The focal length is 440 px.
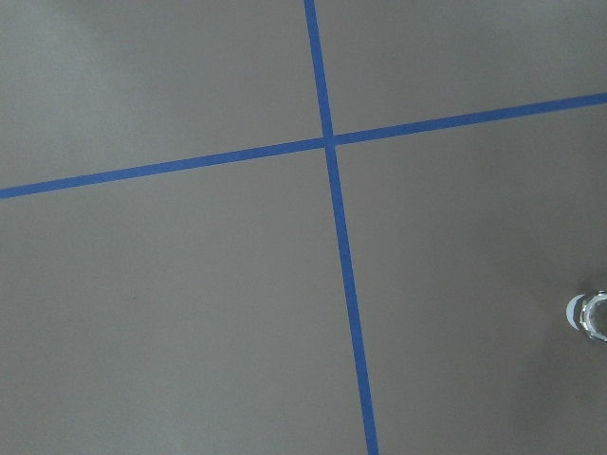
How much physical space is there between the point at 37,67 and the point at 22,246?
181mm

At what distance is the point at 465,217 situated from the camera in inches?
16.04

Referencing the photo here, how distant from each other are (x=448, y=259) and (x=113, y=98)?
35.9 cm

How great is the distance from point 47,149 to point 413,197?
360 millimetres

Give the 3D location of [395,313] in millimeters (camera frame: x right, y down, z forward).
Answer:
(85, 77, 405)

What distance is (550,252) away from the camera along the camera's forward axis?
15.78 inches

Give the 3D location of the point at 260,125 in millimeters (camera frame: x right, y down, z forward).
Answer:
(-42, -100, 424)

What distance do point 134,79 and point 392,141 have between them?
260 mm

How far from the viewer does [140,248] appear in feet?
1.39

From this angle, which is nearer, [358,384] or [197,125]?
[358,384]

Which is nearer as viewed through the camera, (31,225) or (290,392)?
(290,392)

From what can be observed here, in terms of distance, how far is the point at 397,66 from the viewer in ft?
1.38

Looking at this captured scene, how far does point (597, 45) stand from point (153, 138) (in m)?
0.43

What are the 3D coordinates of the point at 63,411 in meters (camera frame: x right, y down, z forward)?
(-0.228, 0.173, 0.416)

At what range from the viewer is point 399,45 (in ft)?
1.39

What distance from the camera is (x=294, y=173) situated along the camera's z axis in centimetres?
41.9

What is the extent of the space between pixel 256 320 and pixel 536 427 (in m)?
0.27

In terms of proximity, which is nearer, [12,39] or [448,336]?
[448,336]

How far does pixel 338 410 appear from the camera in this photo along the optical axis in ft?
1.32

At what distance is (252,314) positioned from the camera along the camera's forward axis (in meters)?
0.41

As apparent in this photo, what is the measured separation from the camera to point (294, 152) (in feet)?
1.38
